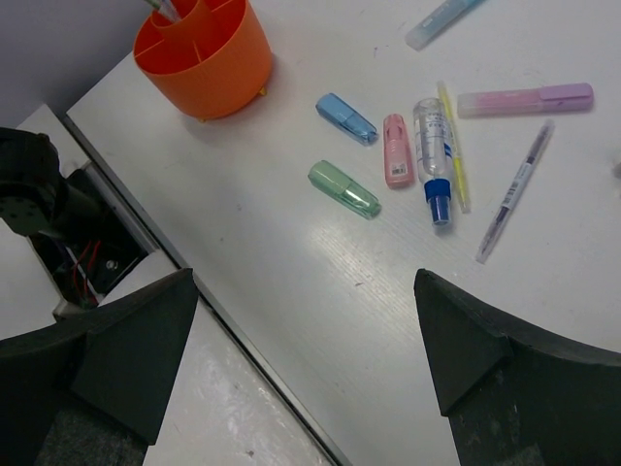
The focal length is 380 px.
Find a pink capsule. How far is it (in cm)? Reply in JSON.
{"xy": [397, 161], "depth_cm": 37.3}
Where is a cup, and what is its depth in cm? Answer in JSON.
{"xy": [205, 53], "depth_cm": 42.6}
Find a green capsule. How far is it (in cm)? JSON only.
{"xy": [344, 187], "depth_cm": 38.1}
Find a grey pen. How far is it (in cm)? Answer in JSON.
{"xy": [514, 190], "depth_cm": 33.4}
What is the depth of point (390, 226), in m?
0.362
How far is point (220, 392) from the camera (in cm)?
34.3
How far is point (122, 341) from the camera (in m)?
0.095
